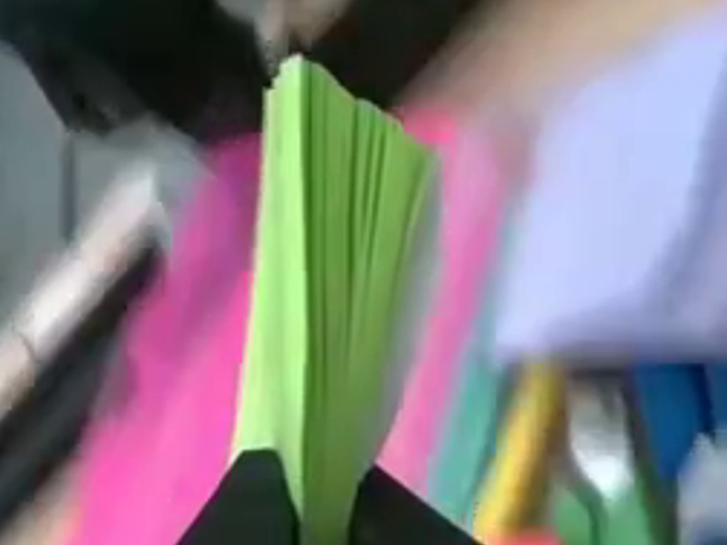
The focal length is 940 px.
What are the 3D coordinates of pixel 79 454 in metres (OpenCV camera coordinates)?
(-0.148, 0.095, 0.466)

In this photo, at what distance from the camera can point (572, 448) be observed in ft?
0.78

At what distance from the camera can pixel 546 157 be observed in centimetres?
25.7

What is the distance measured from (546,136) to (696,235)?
68 millimetres

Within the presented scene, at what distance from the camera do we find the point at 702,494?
0.668ft

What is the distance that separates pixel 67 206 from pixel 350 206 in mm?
3392

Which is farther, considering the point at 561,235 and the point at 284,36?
the point at 284,36

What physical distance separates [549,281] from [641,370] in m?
0.03

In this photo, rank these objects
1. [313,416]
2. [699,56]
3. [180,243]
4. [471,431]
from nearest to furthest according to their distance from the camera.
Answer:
[313,416], [699,56], [471,431], [180,243]

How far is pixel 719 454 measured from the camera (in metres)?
0.20

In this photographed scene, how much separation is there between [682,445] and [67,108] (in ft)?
0.92

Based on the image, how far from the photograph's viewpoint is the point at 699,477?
8.06 inches

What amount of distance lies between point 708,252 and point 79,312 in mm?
385

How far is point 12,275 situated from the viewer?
3462 millimetres

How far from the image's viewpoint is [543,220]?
0.24 m

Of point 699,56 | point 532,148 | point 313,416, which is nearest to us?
point 313,416

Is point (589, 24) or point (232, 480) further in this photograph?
point (589, 24)

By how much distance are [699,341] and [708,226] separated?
25mm

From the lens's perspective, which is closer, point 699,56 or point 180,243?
point 699,56

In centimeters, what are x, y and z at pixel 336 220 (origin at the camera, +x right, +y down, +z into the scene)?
(-0.3, -0.6, 10.6)

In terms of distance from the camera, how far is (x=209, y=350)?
0.37m

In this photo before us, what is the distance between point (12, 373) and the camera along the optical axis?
0.58 m

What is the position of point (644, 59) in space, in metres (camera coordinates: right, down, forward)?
(0.066, -0.050, 0.239)
